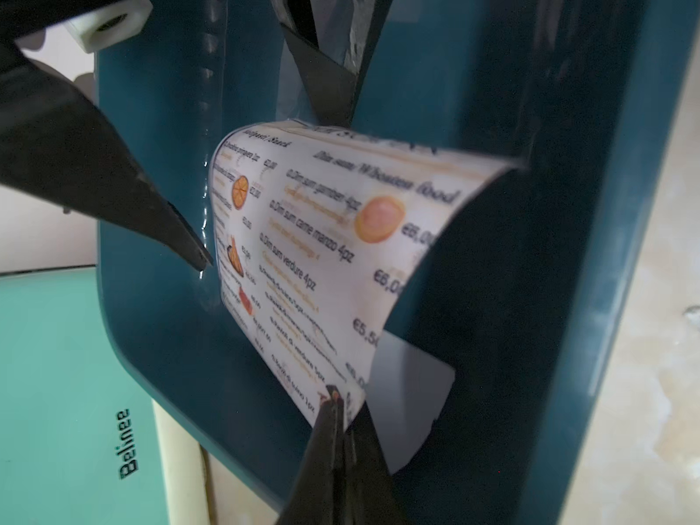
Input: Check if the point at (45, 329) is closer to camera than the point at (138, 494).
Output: Yes
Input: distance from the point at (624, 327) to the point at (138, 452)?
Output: That's roughly 29.6 cm.
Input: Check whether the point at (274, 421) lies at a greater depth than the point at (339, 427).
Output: Yes
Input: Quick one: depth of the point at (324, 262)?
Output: It's about 9.0 cm away.
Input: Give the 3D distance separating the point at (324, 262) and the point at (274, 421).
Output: ~8.8 cm
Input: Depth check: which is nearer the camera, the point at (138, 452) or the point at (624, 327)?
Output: The point at (624, 327) is nearer the lens.
